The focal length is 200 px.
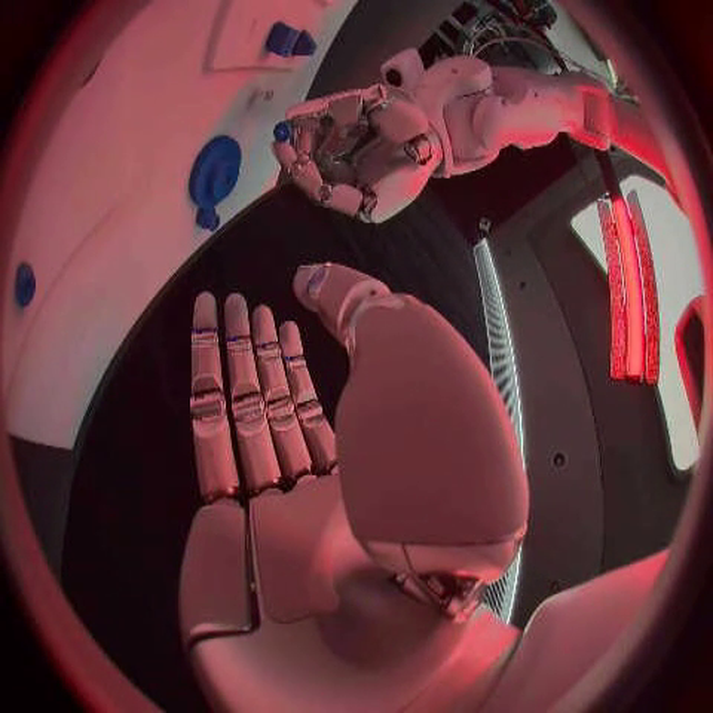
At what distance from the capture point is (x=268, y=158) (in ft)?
0.657

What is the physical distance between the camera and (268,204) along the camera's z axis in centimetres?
27.7

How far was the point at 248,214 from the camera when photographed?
0.246 metres

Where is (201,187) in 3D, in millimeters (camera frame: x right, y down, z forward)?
(-127, -116, 119)

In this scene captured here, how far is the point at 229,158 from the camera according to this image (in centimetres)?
12.4

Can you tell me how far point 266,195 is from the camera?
10.52 inches

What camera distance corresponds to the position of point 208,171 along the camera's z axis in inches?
4.52

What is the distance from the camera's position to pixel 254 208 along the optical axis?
25.4 centimetres

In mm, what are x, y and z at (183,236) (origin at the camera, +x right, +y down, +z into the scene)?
(-164, -95, 144)

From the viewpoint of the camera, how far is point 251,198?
9.13 inches

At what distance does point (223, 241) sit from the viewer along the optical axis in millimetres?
211

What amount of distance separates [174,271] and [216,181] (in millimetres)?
91

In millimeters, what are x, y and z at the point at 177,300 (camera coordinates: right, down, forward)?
(-183, -48, 163)
